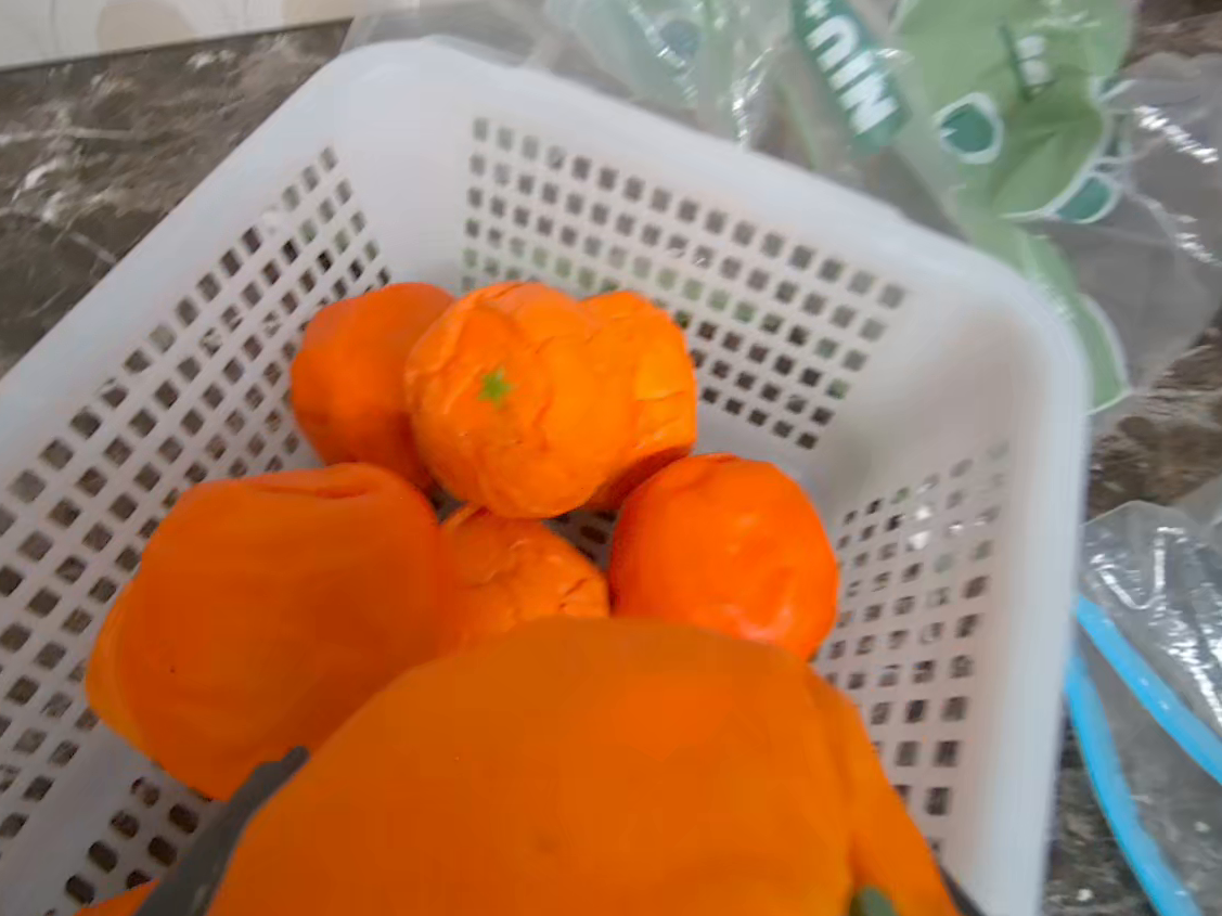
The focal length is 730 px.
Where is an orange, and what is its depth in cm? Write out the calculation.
Pixel: (721, 553)
Opposite edges: (617, 522), (837, 573)
Span in the image = sqrt((837 - 617)^2 + (573 - 522)^2) = 226 px
Real span: about 6.7 cm
Distance from the camera = focal length * real span / span in the image = 730 * 6.7 / 226 = 21.6 cm
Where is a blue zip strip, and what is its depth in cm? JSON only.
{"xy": [1191, 733], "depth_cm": 26.1}
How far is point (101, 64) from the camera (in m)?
0.418
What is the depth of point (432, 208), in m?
0.290
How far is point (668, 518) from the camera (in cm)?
22.4
